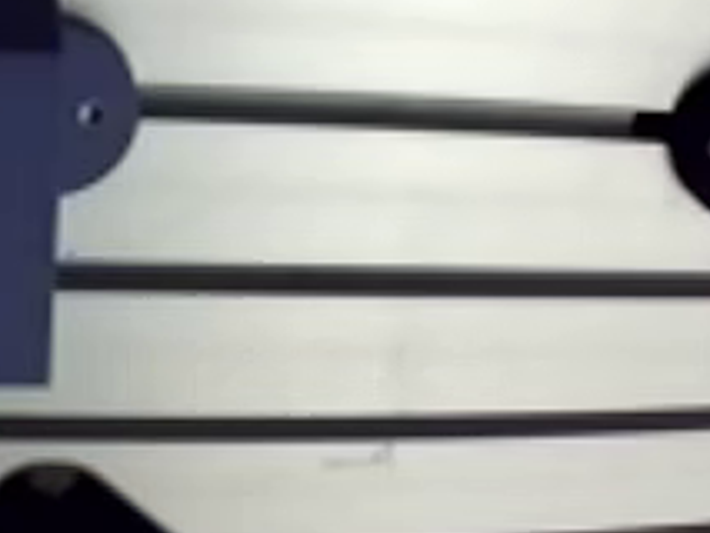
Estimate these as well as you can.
- How far does the camera sit from the spot at pixel (71, 98)? Reply in plain English.
- The z-distance from the camera to the spot at pixel (71, 98) is 29.3 centimeters.
- Estimate the distance between the camera and the spot at pixel (571, 54). Reply in plain English.
- From where the picture was taken, the spot at pixel (571, 54) is about 33.4 centimeters away.
- How far from the camera would you say the spot at pixel (451, 324) is? Reply in plain English.
- Measured from the camera, the spot at pixel (451, 324) is 36.7 centimeters away.
- how about the spot at pixel (385, 308), is it farther than 60 centimeters from the camera
- nope
- Estimate how far from the lens the spot at pixel (648, 21) is. Reply in plain English.
- The range from the camera to the spot at pixel (648, 21) is 33.4 centimeters.
